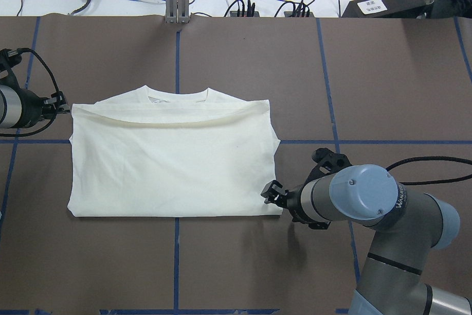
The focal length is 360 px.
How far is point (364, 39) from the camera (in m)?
1.022
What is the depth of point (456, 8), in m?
1.144
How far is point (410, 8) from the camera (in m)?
1.121
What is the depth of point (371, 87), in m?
0.971
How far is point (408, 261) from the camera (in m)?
0.511
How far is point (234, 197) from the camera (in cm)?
82.3
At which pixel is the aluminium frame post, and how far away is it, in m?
(177, 11), 0.991 m
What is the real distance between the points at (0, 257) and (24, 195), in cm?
14.7
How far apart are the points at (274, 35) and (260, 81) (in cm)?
16.4
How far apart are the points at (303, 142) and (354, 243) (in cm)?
26.7
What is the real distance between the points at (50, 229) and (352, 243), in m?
0.687
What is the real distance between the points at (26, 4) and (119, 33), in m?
0.413
